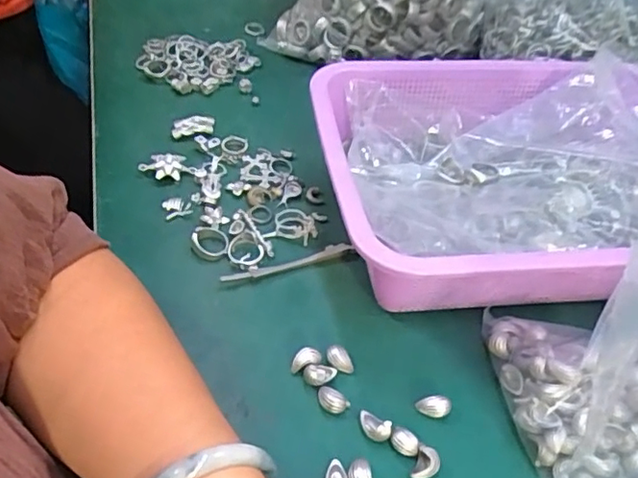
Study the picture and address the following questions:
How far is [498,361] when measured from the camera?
37.2cm

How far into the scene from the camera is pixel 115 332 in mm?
279

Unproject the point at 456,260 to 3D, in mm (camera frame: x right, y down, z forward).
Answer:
(76, 12, 324)

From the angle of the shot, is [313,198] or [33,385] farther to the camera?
[313,198]

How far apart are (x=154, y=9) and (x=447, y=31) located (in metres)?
0.313

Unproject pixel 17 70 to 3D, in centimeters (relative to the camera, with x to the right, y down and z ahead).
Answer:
(-43.0, -24.1, 81.4)

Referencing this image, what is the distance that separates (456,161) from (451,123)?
38mm

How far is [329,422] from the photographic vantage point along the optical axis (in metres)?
0.336

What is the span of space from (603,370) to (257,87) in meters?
0.388

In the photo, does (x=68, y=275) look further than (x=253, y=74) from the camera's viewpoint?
No

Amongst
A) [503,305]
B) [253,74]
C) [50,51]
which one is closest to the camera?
[503,305]

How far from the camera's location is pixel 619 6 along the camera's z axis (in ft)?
1.856

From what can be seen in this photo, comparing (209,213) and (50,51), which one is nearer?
(209,213)

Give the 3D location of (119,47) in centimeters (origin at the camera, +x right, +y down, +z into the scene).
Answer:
(-20.2, -19.4, 58.5)

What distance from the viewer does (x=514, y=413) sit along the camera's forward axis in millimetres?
345

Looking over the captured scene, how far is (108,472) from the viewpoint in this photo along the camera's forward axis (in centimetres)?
26.0

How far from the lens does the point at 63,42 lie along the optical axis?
0.822 metres

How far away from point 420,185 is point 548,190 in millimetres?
92

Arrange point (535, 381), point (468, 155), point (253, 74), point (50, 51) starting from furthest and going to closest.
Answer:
point (50, 51)
point (253, 74)
point (468, 155)
point (535, 381)

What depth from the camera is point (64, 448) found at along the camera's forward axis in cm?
27.0

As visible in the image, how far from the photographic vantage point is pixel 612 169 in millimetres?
430

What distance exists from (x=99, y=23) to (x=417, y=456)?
1.752 feet

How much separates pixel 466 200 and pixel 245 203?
6.55 inches
